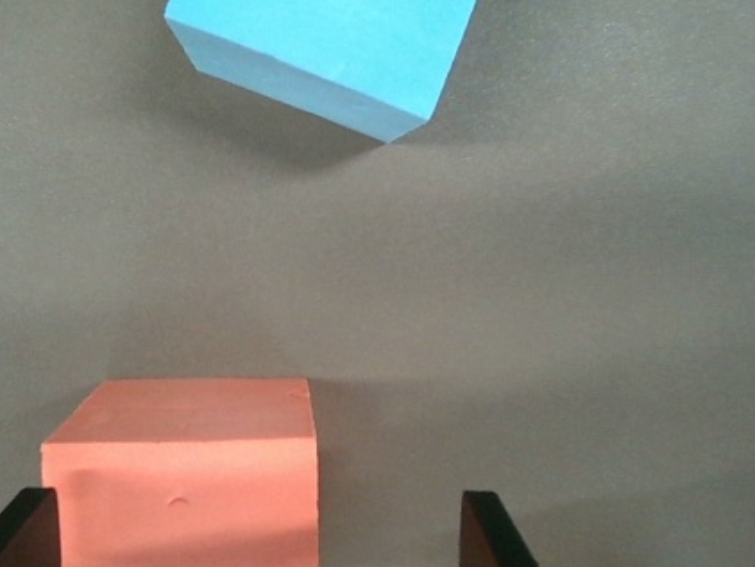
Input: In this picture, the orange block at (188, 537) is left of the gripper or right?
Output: Left, judging by the image.
